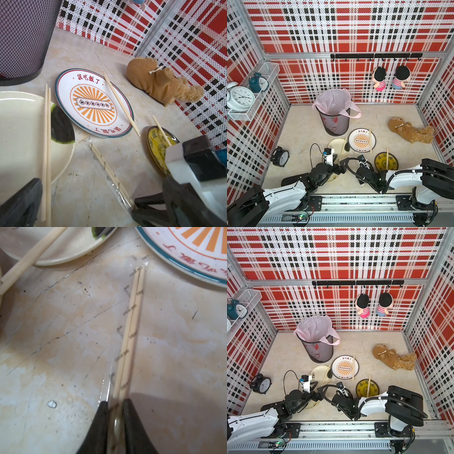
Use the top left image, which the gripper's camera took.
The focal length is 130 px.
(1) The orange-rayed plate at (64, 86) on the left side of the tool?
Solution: yes
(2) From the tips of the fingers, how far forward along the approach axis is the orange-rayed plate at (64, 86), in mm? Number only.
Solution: 215
